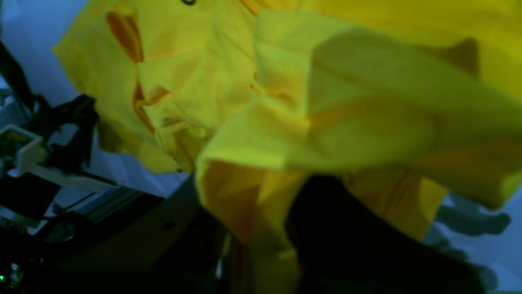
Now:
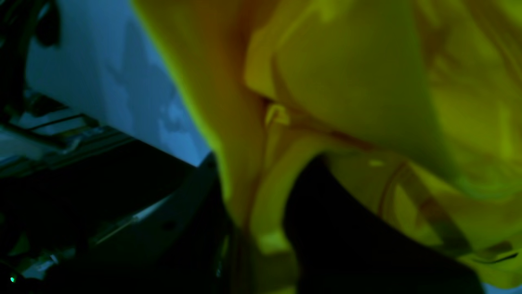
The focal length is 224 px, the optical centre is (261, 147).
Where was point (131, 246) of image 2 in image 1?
on the gripper
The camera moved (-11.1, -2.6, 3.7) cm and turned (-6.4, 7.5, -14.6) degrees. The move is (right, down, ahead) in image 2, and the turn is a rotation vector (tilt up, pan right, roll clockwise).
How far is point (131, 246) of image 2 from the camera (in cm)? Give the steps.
Match in image 1: it moves with the camera, so can't triangulate
Depth ≈ 4.9 cm
